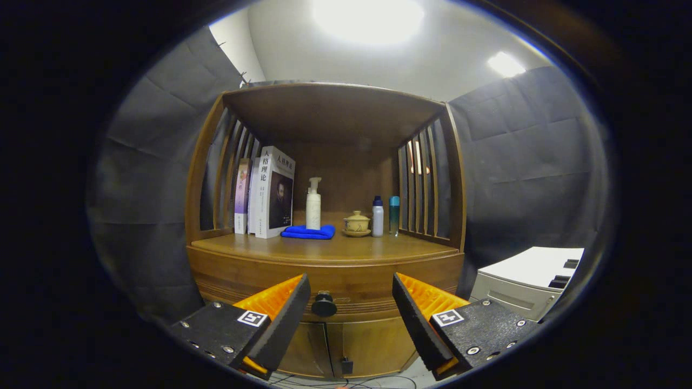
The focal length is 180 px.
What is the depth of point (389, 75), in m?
1.287
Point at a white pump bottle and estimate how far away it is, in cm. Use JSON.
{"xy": [312, 205], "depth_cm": 50.4}
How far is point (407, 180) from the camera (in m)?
0.574
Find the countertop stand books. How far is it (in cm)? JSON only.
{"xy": [270, 194], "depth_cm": 41.6}
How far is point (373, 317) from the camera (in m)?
0.251
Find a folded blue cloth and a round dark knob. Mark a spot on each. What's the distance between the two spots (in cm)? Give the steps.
Folded blue cloth: at (308, 232), depth ≈ 44.4 cm
Round dark knob: at (324, 306), depth ≈ 19.6 cm
Offset across the image ≈ 10.3 cm
Depth offset = 44.4 − 19.6 = 24.8 cm
Distance = √(offset across the image² + depth offset²) = √(10.3² + 24.8²) = 26.9 cm
